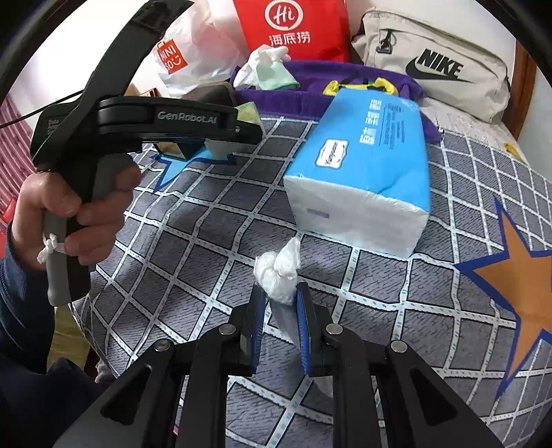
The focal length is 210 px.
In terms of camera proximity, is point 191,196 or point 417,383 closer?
point 417,383

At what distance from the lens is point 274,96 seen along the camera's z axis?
243mm

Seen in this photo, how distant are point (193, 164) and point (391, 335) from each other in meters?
0.266

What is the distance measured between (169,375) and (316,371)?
5.3 centimetres

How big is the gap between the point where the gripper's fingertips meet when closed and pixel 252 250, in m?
0.046

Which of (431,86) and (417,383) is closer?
(417,383)

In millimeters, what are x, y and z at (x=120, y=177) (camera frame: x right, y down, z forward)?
(-106, -38, 108)

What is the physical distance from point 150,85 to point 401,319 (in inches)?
43.40

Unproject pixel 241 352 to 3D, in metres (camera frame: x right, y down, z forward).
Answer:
(-0.014, 0.044, 0.070)

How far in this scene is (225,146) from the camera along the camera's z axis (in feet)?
0.614

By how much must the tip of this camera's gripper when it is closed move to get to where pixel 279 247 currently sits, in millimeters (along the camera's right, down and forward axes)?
(-2, -27, 27)

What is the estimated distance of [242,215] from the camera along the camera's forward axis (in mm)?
180

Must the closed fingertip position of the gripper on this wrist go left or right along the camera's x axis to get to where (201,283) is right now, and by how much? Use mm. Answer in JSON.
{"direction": "left", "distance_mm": 62}

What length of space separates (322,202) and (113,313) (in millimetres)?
212

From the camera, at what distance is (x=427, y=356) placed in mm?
86

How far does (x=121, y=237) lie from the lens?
200mm

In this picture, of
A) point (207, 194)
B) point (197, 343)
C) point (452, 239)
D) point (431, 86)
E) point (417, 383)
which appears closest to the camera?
point (417, 383)

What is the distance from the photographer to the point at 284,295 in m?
0.109

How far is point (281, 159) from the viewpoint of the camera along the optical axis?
0.702ft

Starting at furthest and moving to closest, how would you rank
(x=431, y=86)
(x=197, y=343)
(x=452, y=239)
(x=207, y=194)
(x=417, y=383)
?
1. (x=431, y=86)
2. (x=207, y=194)
3. (x=452, y=239)
4. (x=197, y=343)
5. (x=417, y=383)

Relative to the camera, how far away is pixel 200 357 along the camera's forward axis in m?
0.060

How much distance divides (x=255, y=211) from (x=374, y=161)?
105 millimetres

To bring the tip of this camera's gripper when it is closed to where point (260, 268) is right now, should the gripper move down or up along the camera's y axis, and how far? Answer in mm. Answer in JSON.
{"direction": "up", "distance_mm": 18}

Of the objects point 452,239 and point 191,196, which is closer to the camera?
point 452,239

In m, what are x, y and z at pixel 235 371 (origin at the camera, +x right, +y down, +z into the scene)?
(-0.017, 0.051, 0.066)

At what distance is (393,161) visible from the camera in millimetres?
108
